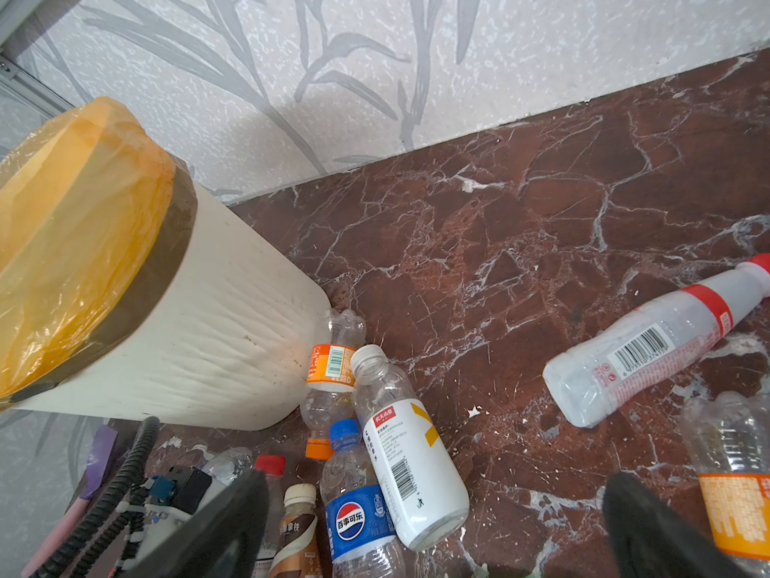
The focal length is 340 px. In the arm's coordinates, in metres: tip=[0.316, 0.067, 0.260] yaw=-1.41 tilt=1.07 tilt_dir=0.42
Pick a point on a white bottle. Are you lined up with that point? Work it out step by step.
White bottle: at (661, 336)
Going straight down, the gripper lands at: (557, 504)
Offset right in the picture ≈ 0.103 m
Offset up in the picture ≈ 0.103 m
Picture right, in the arm's axes = (cos(yaw), sin(yaw)) = (cos(-1.41), sin(-1.41)) = (0.160, -0.987)
Picture up, in the arm's axes = (-sin(yaw), cos(yaw)) = (0.987, 0.160)
Move = offset right * picture right + offset up * picture up = 0.103 * (0.160, -0.987) + 0.103 * (0.987, 0.160) = (0.118, -0.085) m
Goal = tip + move = (0.316, 0.067) + (0.118, -0.085) = (0.434, -0.018) m
Length of the move = sqrt(0.118^2 + (-0.085)^2) = 0.145 m
Lined up (within 0.02 m)? 0.145 >= 0.02, so no
